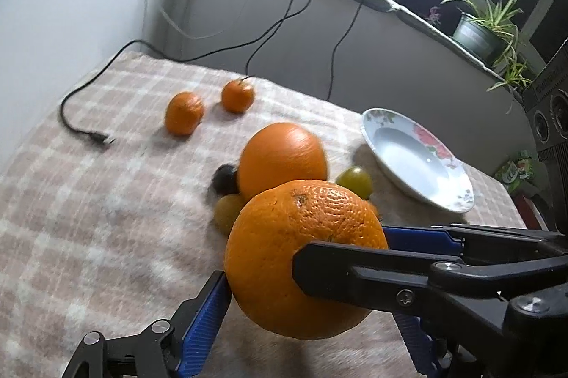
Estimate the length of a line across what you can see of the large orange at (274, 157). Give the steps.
Actual size ≈ 5.9 cm
Edge pixels: (237, 168), (321, 145)
Size in the image = √((321 − 237)² + (168 − 145)²) = 87 px
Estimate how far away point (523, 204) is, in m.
0.746
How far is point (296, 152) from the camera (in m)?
0.162
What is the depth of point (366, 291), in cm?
7.0
